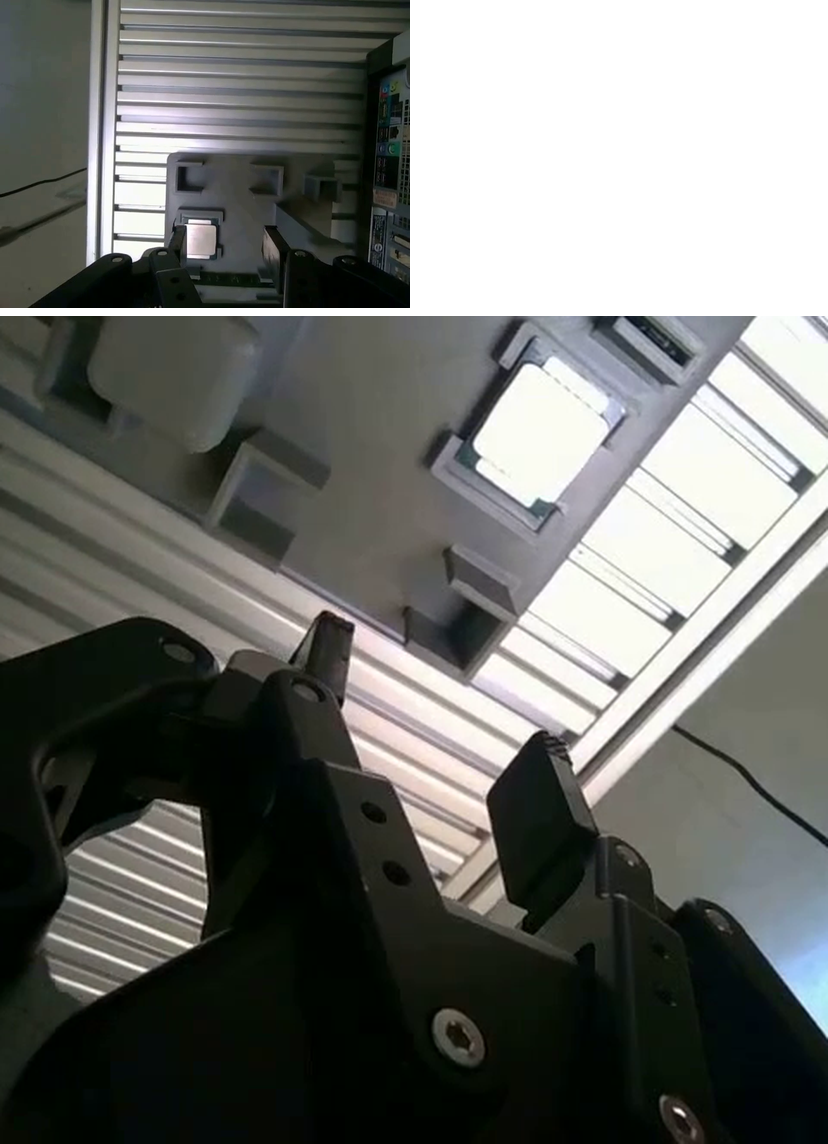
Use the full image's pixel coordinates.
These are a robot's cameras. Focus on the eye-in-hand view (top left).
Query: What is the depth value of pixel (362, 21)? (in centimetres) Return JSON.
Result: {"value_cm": 32.2}
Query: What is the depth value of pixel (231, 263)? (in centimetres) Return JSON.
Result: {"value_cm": 33.3}
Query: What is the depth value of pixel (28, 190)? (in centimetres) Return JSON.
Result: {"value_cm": 119.7}
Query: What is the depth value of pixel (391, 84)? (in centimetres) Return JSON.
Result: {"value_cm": 28.6}
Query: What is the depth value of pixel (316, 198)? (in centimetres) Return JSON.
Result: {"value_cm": 29.1}
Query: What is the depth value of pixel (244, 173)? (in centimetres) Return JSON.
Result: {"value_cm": 32.7}
